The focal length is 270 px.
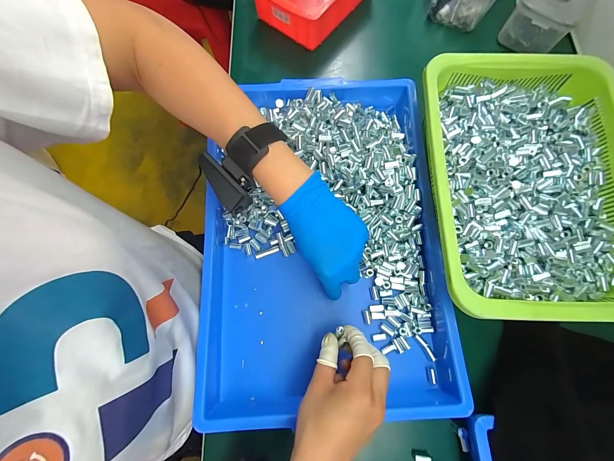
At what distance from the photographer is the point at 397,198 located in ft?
1.087

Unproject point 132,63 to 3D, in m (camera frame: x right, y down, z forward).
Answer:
(-0.160, -0.153, 0.248)

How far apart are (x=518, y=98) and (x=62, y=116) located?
495 mm

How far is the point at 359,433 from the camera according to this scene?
0.223 meters

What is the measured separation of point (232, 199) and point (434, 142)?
0.250 metres

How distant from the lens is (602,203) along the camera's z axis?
0.327 meters

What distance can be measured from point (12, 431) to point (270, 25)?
56.8 centimetres

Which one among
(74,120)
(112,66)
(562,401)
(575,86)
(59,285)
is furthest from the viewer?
(575,86)

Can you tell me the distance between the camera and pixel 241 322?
1.120ft

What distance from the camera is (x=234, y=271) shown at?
35.9 cm

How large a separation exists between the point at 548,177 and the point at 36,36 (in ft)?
1.635

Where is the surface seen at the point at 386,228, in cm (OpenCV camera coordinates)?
(10.2, -0.2, 34.5)

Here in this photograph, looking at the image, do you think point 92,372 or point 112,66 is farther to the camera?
point 112,66

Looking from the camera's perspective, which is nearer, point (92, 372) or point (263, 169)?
point (92, 372)

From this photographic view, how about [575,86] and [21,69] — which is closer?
[21,69]

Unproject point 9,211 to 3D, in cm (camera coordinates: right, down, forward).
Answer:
(-17.7, -1.2, 16.1)

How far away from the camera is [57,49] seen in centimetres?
19.2

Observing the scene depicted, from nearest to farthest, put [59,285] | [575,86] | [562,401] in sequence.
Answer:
[59,285] → [562,401] → [575,86]

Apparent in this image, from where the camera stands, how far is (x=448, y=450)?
31.7 centimetres

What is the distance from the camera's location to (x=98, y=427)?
174 mm

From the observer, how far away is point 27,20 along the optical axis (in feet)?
0.590

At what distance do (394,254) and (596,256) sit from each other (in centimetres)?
22.3

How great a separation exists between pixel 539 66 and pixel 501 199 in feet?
0.603
